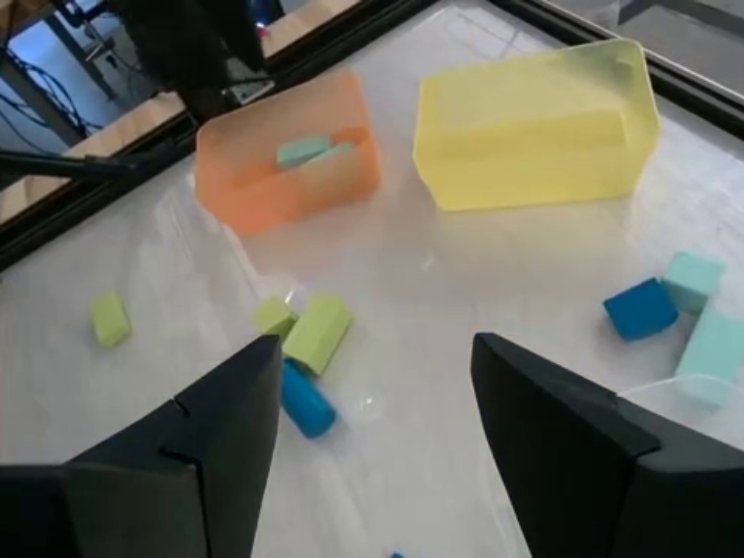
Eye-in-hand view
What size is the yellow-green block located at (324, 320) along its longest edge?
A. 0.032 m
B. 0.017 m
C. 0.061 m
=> C. 0.061 m
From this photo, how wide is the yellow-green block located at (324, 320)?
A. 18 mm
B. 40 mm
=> B. 40 mm
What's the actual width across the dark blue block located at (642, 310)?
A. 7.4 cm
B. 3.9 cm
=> B. 3.9 cm
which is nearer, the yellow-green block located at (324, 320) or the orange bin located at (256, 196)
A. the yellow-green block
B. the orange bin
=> A. the yellow-green block
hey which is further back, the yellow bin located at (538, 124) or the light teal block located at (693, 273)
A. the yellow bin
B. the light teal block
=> A. the yellow bin
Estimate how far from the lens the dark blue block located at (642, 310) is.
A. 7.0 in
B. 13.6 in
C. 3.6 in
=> B. 13.6 in
